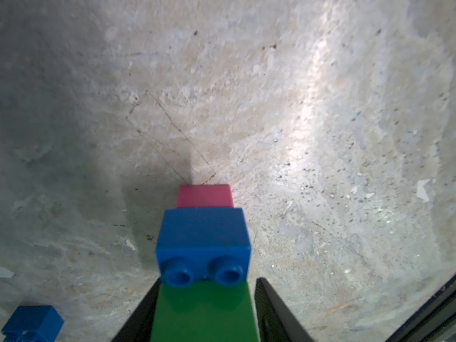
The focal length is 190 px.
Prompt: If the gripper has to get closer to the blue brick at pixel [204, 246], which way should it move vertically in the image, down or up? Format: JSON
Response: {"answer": "up"}

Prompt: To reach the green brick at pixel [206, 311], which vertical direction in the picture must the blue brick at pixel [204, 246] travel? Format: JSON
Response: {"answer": "down"}

